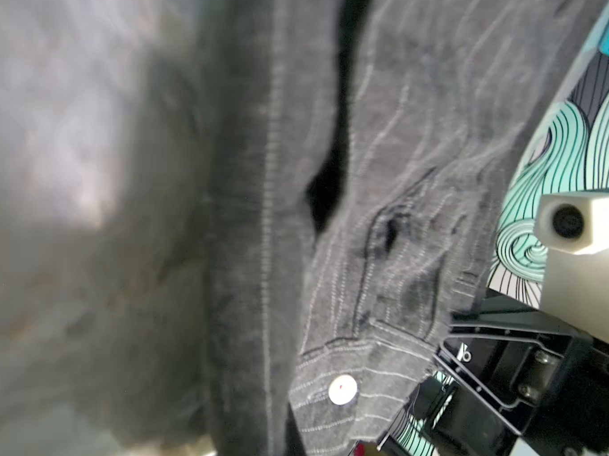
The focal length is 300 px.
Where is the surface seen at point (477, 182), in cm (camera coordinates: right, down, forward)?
(6.8, -1.7, 13.3)

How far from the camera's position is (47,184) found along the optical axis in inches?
1.29

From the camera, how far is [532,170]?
27.06 inches

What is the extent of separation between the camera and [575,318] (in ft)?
0.68

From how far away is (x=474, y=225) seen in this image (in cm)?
15.4

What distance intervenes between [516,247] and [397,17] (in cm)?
76.4

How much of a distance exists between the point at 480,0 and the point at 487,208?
0.337ft

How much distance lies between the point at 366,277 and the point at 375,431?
3.51 inches

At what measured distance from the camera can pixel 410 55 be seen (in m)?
0.07

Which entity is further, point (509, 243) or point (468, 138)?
point (509, 243)

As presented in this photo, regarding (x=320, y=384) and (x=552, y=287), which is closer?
(x=320, y=384)

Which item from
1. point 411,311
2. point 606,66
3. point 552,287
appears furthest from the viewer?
point 606,66

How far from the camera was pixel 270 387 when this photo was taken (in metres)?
0.07

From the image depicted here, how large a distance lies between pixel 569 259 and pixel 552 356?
0.187ft

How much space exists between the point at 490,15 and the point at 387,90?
0.114ft

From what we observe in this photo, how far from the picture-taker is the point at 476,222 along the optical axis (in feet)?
0.51

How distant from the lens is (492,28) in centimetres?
8.0

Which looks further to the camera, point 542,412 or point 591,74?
point 591,74

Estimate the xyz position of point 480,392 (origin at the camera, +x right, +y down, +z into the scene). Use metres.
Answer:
(0.105, 0.094, 0.200)

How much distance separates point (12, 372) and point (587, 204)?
25.8 cm

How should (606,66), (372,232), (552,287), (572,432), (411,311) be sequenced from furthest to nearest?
(606,66) > (552,287) > (572,432) > (411,311) > (372,232)

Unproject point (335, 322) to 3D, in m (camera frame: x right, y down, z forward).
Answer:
(0.010, 0.030, 0.104)

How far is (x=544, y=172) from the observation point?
0.68 m
